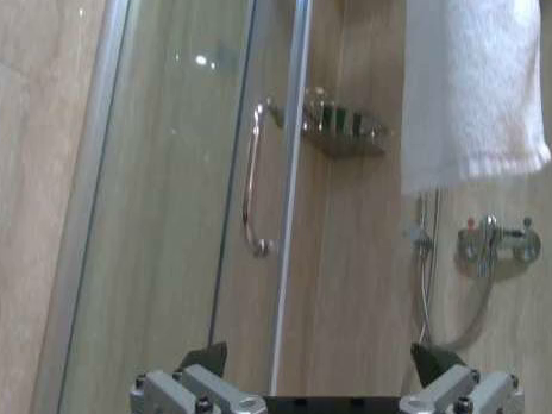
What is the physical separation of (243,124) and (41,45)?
44.9 cm

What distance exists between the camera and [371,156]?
1397mm

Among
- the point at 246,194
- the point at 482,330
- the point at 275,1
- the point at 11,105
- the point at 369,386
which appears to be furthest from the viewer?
the point at 369,386

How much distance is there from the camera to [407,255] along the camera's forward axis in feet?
4.070

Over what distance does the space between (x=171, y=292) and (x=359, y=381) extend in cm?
94.8

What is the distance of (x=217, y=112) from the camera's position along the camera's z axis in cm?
53.9

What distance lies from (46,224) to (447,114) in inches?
27.76

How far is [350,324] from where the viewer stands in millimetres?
1351

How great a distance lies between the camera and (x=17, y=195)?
2.303 ft

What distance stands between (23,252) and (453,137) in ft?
2.352

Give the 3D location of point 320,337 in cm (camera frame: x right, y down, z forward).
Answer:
(16.9, 36.4, 142.3)

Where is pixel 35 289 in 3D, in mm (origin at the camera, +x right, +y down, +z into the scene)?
(-434, 113, 721)

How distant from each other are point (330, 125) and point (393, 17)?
0.416 metres

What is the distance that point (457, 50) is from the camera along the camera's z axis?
32.9 centimetres

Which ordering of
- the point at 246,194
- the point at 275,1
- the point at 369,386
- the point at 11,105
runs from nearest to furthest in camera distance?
the point at 246,194 < the point at 275,1 < the point at 11,105 < the point at 369,386

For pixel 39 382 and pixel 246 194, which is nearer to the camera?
pixel 246 194

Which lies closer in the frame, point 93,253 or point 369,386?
point 93,253

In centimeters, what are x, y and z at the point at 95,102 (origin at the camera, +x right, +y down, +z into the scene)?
(-35.6, -15.4, 79.7)

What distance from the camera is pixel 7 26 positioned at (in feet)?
2.283

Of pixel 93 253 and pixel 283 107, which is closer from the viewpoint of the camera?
pixel 283 107

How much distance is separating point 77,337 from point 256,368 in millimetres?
414

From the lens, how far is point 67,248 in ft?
2.461

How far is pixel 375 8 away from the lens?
1.498m
